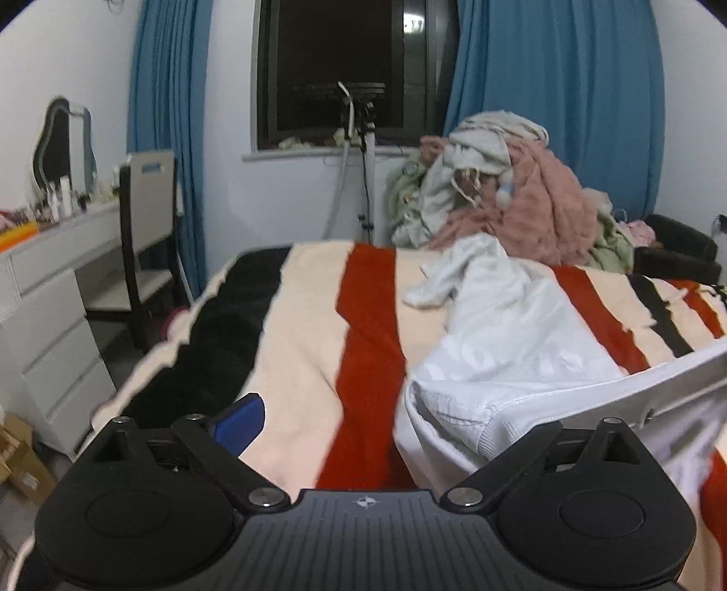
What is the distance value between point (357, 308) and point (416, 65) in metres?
1.659

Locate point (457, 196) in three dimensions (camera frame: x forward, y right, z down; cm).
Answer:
(118.2, 33.4, -45.3)

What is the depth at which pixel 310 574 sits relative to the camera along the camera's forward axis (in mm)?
42

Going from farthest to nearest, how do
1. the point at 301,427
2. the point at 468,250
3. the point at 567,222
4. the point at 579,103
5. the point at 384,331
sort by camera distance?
1. the point at 579,103
2. the point at 567,222
3. the point at 468,250
4. the point at 384,331
5. the point at 301,427

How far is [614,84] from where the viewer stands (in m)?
1.180

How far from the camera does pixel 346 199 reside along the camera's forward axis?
1.511 meters

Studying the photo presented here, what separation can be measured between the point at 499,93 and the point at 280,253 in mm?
1447

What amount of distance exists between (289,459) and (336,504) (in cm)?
22.4

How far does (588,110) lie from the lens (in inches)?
51.12

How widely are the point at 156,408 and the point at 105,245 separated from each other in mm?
1099

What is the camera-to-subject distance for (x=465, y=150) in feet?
3.704

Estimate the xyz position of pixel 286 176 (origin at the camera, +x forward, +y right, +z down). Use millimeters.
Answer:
(1597, -415, -722)

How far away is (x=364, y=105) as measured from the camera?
1.184 m

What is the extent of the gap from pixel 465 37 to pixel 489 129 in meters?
0.583

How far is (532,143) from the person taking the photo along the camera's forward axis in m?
1.061

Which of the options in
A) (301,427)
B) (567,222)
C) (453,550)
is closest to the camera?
(453,550)

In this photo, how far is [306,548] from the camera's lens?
4.7 centimetres

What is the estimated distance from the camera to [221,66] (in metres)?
1.303

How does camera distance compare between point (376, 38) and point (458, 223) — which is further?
point (376, 38)

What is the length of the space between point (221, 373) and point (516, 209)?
107.0 centimetres

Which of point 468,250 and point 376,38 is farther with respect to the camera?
point 376,38

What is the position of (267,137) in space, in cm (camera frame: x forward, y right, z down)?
(158.5, -53.9, -97.2)

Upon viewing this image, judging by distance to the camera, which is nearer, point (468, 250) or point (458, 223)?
point (468, 250)
